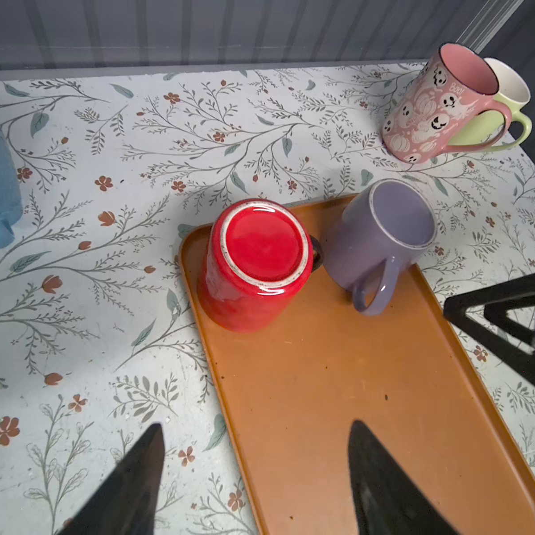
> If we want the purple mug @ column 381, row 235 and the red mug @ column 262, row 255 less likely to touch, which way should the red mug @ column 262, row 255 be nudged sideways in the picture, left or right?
Left.
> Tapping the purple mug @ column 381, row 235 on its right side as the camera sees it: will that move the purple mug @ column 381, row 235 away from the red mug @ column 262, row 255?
No.
